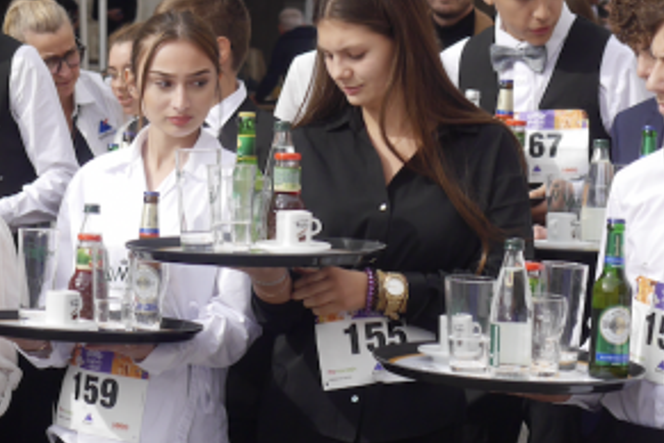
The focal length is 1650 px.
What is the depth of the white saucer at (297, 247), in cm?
332.8
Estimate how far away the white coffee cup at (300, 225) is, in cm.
338.5
